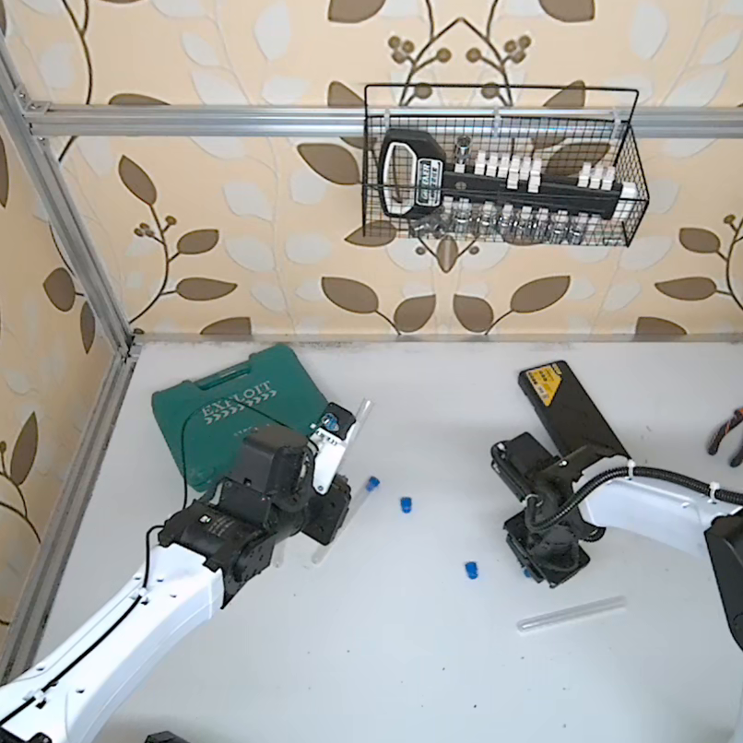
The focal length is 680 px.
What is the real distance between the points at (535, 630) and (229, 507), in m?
0.474
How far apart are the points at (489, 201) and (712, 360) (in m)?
0.570
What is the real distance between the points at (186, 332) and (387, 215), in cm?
52.8
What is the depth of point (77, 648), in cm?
47.4
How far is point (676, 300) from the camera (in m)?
1.195
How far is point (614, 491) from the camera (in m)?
0.651
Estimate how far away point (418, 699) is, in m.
0.842
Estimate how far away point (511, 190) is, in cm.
83.7
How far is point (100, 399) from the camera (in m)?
1.213
